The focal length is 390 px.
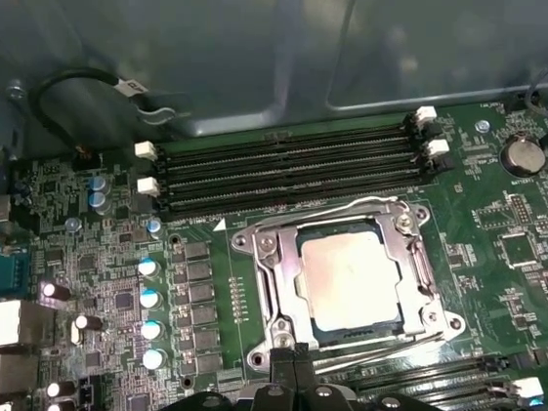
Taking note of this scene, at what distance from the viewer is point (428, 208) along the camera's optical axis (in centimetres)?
20.4

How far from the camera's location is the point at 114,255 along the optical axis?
0.19 m

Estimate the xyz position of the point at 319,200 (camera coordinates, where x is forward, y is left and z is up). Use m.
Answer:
(0.202, -0.024, 0.002)

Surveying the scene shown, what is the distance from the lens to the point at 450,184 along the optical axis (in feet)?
0.69

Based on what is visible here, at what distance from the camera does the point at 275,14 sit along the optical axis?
15.1 centimetres

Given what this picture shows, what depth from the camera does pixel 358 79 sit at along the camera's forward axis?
0.641 ft

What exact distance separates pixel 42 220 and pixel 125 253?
4.7 centimetres

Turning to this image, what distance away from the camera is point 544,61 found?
8.13 inches

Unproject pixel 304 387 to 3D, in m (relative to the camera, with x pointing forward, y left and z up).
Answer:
(0.122, -0.010, -0.058)

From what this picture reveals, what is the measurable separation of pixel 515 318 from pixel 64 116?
0.764 feet

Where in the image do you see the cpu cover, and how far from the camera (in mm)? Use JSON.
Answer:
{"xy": [284, 273], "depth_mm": 182}

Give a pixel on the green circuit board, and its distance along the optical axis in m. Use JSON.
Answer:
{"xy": [104, 267], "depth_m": 0.185}

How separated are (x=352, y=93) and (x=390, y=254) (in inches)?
3.37

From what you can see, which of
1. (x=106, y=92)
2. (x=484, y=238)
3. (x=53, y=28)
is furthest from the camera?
(x=484, y=238)

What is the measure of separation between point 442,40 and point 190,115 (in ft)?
0.41

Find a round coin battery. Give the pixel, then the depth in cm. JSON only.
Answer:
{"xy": [522, 153], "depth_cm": 21.2}

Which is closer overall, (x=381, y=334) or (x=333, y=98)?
(x=381, y=334)

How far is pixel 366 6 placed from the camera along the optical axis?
0.503ft

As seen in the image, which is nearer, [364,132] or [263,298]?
[263,298]

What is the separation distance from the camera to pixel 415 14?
16.1 centimetres
